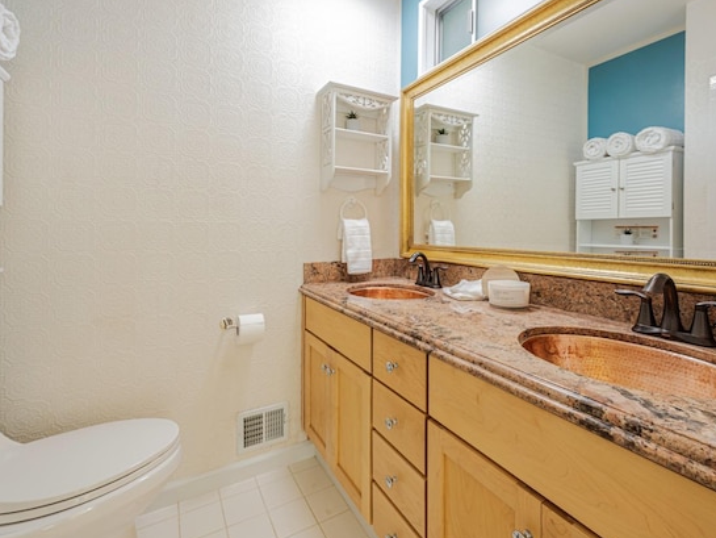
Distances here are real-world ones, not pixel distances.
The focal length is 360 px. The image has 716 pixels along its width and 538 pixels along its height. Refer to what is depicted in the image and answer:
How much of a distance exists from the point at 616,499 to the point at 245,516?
4.59 feet

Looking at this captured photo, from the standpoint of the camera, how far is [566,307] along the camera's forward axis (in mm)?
1175

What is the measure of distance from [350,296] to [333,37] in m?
1.30

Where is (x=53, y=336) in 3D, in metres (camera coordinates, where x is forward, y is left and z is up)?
(1.30, 1.11, -0.25)

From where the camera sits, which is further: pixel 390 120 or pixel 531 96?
pixel 390 120

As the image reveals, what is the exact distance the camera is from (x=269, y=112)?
5.34ft

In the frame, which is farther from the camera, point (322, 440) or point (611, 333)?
point (322, 440)

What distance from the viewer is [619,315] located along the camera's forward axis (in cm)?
103

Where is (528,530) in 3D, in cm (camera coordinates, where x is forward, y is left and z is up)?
(64, -30, -47)

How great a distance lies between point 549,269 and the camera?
1.21m

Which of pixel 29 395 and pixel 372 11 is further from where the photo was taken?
pixel 372 11

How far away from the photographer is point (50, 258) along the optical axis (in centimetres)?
128

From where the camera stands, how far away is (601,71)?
1.06 metres

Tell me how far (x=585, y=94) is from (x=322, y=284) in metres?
1.25

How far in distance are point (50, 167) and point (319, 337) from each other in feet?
3.84

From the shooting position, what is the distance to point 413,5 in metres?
1.85

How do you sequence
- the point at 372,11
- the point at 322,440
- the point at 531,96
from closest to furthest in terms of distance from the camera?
1. the point at 531,96
2. the point at 322,440
3. the point at 372,11

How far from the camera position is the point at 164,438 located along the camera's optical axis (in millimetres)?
1180

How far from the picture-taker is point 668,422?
1.56ft

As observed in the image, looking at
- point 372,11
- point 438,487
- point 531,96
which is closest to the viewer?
point 438,487

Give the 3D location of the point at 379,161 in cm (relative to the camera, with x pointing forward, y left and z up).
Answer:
(188, -11, 56)

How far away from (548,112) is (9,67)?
1835 mm

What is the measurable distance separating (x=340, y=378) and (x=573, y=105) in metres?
1.22
